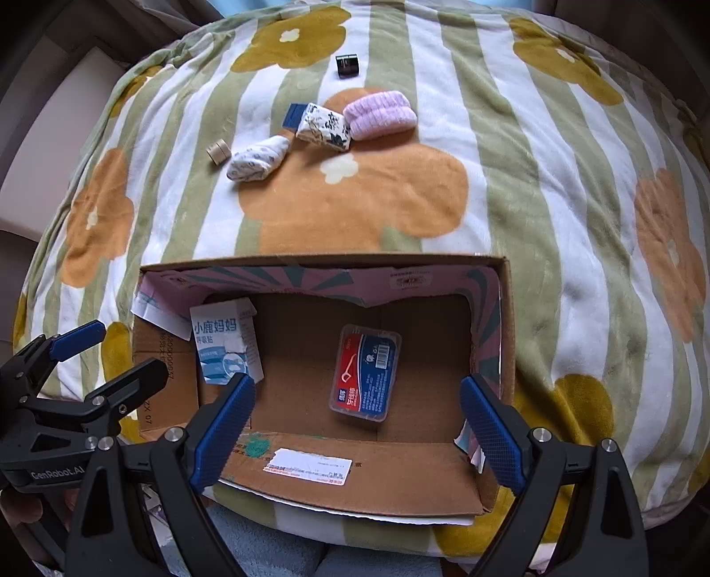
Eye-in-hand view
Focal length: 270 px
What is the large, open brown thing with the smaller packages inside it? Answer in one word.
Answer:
Box
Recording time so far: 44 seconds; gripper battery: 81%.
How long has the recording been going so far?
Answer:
The recording has been going for 44 seconds.
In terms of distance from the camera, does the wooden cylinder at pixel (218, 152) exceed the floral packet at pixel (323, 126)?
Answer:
Yes
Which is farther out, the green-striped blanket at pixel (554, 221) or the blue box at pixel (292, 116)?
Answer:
The blue box
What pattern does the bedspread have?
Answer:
Green and white stripes with flowers
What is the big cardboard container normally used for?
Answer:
It is normally used for storing or shipping things.
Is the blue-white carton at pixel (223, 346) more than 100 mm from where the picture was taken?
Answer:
Yes
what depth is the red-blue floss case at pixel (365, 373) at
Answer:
216 mm
